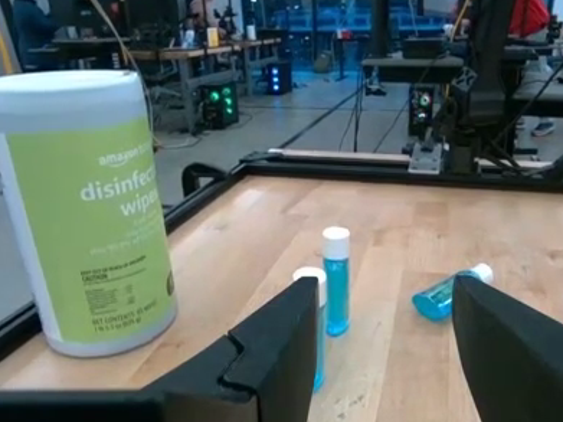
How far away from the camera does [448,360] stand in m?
0.36

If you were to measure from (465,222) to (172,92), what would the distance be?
4.91 metres

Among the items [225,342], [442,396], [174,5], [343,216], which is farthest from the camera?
[174,5]

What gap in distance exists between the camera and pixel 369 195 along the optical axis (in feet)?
2.40

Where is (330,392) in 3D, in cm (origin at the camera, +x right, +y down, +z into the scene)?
(3.7, 13.5, 34.6)

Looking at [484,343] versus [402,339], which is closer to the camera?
[484,343]

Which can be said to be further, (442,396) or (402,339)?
(402,339)

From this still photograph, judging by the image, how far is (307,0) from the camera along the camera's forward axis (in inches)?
214.19

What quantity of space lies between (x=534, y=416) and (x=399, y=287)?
1.375 feet

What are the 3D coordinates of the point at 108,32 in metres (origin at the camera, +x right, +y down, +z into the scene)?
(-1.455, -1.525, 4.171)

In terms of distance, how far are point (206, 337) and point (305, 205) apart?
32.7 cm

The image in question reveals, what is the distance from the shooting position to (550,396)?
0.197 ft

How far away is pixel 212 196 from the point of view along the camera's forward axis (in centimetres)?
74.3

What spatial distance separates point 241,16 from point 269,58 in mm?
579

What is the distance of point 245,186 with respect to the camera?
2.624 ft

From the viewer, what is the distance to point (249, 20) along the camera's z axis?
5642 millimetres

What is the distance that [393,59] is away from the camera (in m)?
1.35

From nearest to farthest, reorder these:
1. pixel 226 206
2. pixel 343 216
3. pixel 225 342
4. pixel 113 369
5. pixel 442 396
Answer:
pixel 225 342
pixel 442 396
pixel 113 369
pixel 343 216
pixel 226 206

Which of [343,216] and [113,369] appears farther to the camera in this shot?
[343,216]

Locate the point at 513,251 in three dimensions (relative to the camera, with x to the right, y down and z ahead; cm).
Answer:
(27.5, 4.8, 52.2)

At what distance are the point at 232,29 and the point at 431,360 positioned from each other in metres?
5.50

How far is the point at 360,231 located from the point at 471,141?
27.6cm

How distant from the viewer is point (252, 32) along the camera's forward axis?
18.303ft
